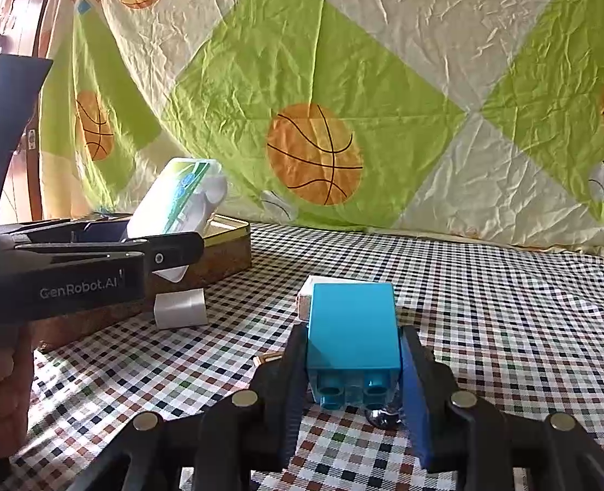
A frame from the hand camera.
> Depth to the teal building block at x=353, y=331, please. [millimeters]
111mm.
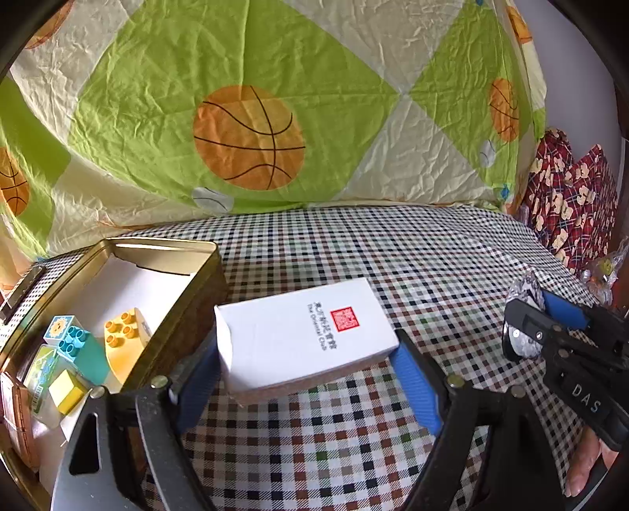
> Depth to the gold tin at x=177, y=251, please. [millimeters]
226mm.
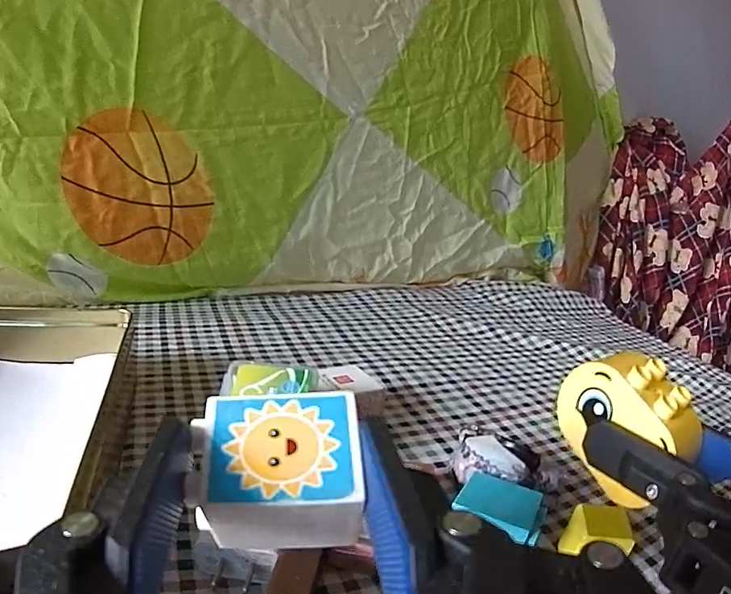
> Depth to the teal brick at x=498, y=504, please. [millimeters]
202mm.
